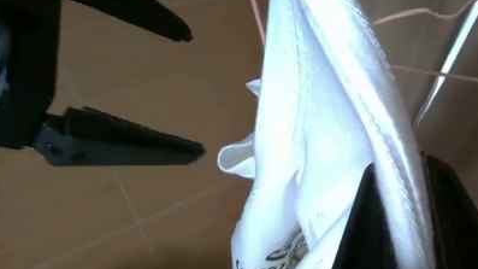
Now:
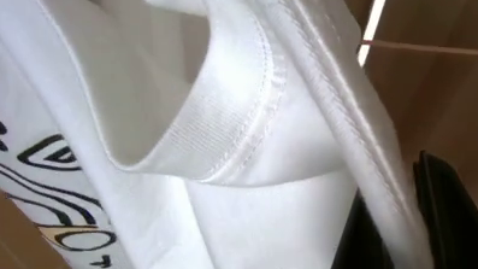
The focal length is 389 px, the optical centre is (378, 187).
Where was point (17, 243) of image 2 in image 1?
[131, 188]
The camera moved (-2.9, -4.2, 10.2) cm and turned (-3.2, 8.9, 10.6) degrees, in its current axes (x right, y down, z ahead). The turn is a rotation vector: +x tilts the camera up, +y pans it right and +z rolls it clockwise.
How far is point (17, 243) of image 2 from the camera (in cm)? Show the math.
In image 1: (131, 188)
Lens distortion: too large to triangulate
Depth ~ 92.5 cm
